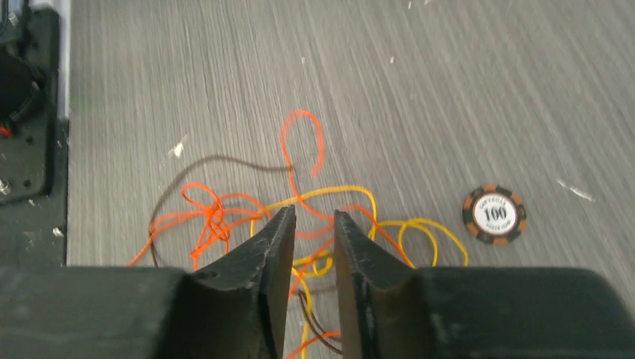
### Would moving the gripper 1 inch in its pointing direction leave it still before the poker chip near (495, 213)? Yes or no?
Yes.

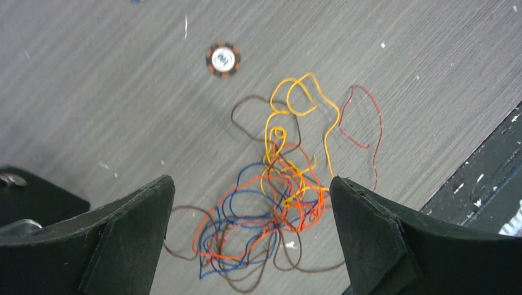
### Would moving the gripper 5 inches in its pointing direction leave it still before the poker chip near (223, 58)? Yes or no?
Yes.

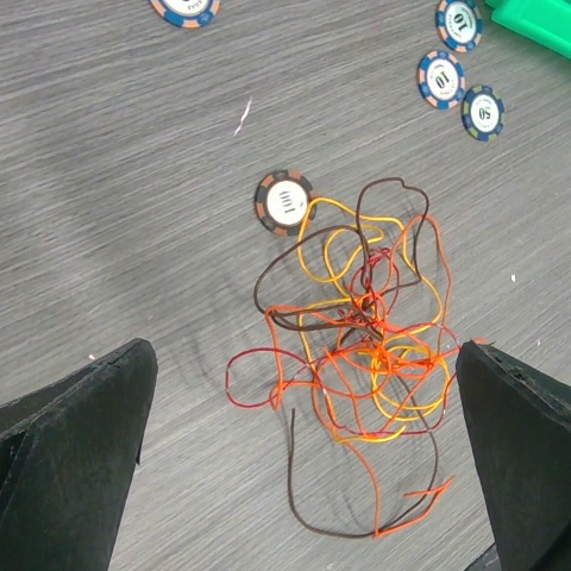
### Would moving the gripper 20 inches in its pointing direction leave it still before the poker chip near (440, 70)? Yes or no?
No.

